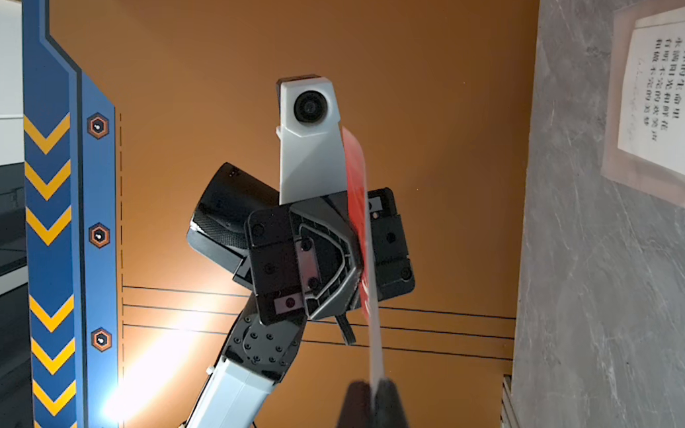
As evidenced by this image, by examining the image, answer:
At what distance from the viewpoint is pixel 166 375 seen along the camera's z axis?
0.958 metres

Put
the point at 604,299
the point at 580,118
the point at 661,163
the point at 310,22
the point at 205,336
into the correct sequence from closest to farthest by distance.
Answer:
the point at 661,163 < the point at 604,299 < the point at 580,118 < the point at 310,22 < the point at 205,336

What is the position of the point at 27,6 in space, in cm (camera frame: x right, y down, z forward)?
(-58.4, -36.3, 82.4)

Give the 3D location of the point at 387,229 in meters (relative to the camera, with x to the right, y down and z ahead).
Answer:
(0.031, 0.008, 0.305)

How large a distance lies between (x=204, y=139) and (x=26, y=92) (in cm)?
35.3

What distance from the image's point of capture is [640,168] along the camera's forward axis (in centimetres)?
33.2

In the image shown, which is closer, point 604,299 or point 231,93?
point 604,299

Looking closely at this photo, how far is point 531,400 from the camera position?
67.6 cm

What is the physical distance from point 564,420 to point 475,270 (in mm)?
296

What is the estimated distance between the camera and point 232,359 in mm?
415

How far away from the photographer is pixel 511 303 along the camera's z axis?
31.78 inches

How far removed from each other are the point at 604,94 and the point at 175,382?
2.956ft

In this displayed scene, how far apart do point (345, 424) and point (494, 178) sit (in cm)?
73.1

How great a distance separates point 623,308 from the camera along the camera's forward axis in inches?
15.66

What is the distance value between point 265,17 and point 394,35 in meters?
0.231

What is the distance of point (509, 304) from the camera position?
0.808 metres

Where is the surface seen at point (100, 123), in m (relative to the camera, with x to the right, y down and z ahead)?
(-0.455, -0.165, 0.859)

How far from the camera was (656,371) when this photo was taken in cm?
34.6

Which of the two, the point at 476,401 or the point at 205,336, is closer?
the point at 476,401

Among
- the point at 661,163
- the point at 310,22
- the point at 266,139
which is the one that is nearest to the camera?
the point at 661,163

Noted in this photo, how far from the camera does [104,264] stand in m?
0.925

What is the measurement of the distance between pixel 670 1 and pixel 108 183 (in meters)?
0.908

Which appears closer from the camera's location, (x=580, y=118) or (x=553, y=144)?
(x=580, y=118)
